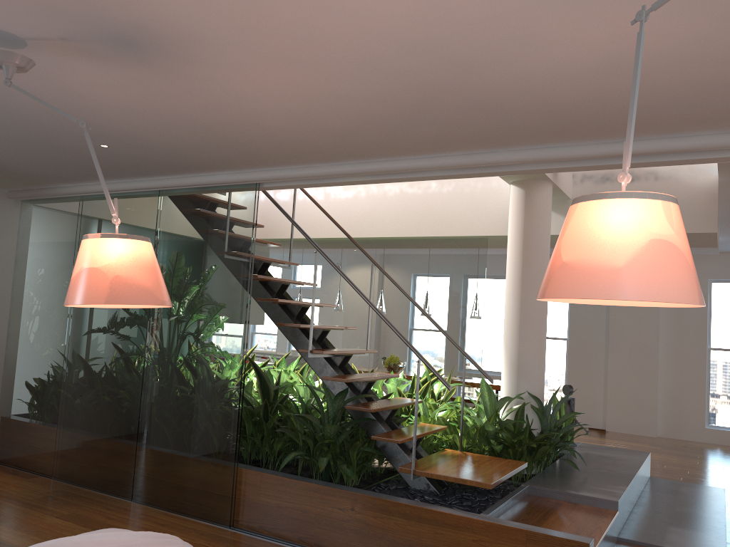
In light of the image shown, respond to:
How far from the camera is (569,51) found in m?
2.14

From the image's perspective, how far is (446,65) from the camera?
232cm

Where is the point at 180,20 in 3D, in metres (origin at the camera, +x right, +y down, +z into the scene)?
(-0.61, -0.84, 2.09)

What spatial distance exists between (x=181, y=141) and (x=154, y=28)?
4.78ft

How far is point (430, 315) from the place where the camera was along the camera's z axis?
20.4 ft

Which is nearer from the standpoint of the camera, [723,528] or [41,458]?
[723,528]

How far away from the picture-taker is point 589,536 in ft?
11.2

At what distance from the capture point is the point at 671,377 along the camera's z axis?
30.3ft

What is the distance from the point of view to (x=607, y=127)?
2.89 metres

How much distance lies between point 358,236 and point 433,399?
6.63ft

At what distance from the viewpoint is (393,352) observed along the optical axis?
6392mm

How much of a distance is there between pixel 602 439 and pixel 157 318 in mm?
6535

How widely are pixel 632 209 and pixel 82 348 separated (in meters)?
4.65

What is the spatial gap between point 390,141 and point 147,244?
156cm

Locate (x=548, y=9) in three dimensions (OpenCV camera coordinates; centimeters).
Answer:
(54, -78, 187)

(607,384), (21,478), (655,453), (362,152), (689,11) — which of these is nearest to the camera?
(689,11)

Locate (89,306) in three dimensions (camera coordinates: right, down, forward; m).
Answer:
(-1.00, 0.12, 2.28)

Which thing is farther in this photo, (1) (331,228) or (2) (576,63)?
(1) (331,228)

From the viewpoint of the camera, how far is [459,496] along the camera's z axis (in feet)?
12.9

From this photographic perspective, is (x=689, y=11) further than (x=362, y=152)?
No

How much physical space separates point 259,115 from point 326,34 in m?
0.98

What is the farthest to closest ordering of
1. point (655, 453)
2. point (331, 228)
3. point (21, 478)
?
point (655, 453), point (331, 228), point (21, 478)

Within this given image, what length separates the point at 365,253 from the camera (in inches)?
196
